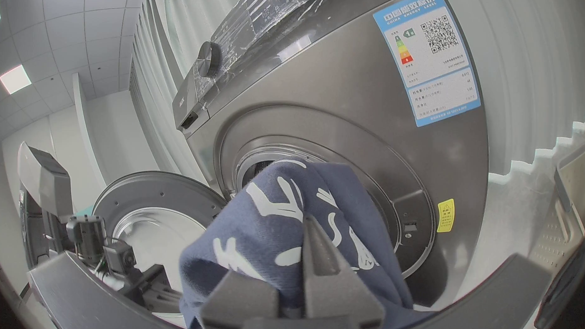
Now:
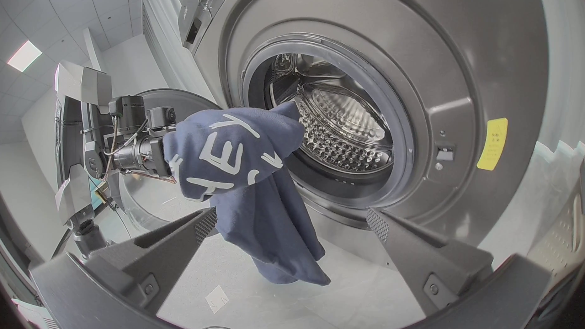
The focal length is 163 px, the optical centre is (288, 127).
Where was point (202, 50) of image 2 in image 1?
[197, 138]
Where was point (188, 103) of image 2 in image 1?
[179, 187]
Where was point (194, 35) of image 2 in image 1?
[190, 123]
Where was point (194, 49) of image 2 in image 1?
[188, 133]
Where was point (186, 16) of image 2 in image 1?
[183, 105]
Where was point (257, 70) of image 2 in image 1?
[251, 167]
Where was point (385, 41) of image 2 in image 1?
[354, 158]
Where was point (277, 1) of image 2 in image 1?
[268, 119]
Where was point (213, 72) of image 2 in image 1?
[207, 159]
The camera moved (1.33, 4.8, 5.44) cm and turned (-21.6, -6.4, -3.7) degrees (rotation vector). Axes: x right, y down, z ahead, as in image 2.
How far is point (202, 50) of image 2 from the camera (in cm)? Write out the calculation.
Match in image 1: (197, 138)
Lens distortion: too large to triangulate
Depth ≈ 32.6 cm
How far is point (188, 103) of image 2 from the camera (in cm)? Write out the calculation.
Match in image 1: (179, 187)
Lens distortion: too large to triangulate
Depth ≈ 33.0 cm
